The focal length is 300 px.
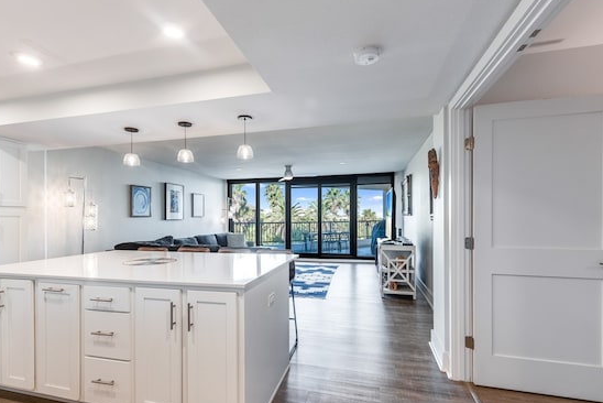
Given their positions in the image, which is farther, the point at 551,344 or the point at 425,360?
the point at 425,360

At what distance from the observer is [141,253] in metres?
3.03

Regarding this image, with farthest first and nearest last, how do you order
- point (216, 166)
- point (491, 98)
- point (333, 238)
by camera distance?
point (333, 238), point (216, 166), point (491, 98)

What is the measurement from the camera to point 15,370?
6.43 ft

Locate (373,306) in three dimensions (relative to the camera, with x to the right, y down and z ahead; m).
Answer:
(1.00, 1.47, 4.21)

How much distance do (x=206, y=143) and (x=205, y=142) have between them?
0.26ft

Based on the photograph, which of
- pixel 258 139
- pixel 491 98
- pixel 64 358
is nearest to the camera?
pixel 64 358

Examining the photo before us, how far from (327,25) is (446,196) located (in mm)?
1724

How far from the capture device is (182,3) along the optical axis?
1634 mm

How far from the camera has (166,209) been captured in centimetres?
634

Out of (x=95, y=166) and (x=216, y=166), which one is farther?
(x=216, y=166)

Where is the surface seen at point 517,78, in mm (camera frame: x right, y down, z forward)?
(1629, -925, 2401)

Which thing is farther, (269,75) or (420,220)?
(420,220)

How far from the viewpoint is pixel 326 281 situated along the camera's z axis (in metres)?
5.79

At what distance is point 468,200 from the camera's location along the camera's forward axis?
7.84 feet

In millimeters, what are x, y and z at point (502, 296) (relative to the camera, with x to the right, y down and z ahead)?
(1479, 708, 2282)

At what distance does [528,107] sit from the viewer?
226 centimetres

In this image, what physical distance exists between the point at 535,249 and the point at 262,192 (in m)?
7.75

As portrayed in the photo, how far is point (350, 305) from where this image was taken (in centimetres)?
427

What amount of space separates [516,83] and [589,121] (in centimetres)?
54

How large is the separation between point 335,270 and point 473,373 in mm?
4647

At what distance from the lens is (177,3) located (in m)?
1.63

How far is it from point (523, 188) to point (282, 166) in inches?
213
